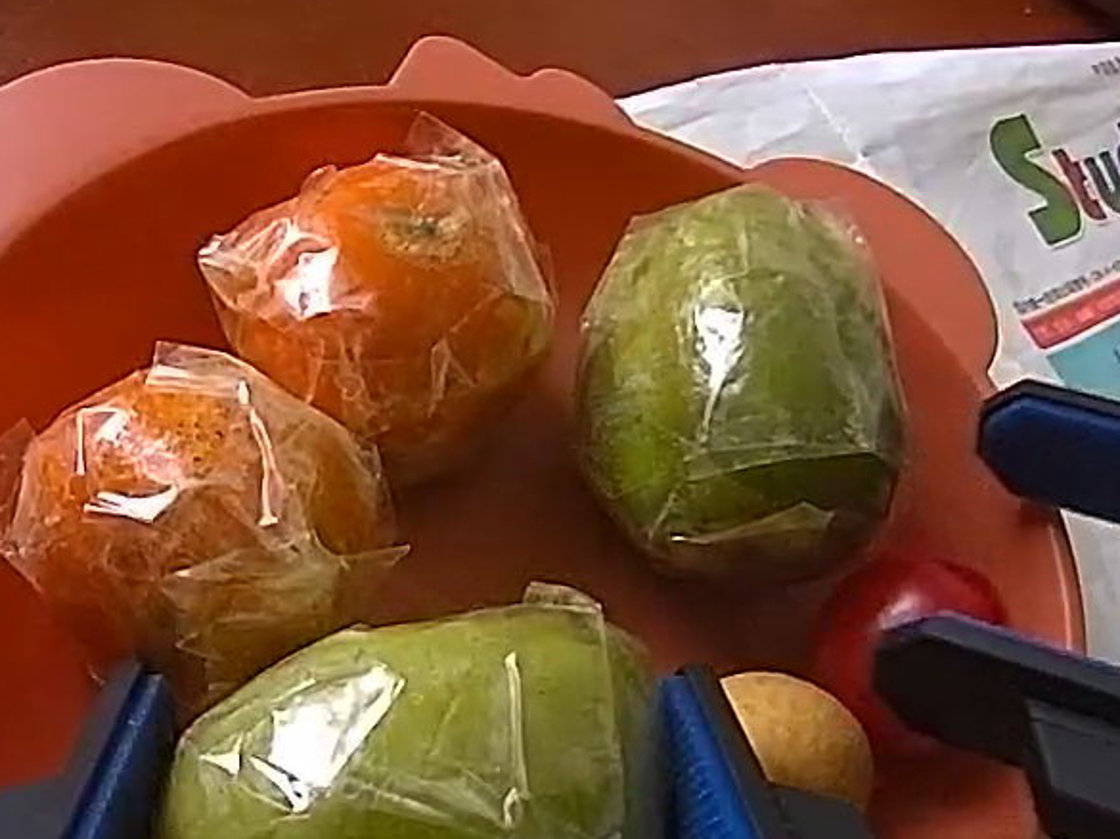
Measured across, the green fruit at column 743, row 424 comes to 40 mm.
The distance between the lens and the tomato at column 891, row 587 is 138 mm.
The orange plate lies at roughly 146 mm from the camera.
